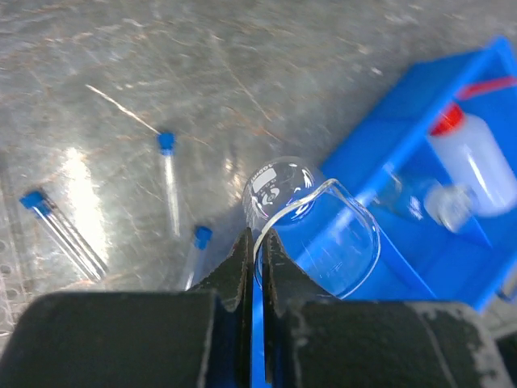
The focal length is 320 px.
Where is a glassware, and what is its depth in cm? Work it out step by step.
Pixel: (52, 220)
Endpoints: (28, 192), (102, 277)
Span in pixels = √((102 − 28)² + (277 − 192)²) = 113 px
True span ≈ 8.5 cm
Distance = focal length × true span / span in pixels = 320 × 8.5 / 113 = 24.1 cm
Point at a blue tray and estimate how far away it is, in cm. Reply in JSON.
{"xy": [428, 263], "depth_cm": 36.8}
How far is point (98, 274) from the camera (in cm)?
25.7
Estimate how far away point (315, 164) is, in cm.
30.6
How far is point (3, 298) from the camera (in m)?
0.234
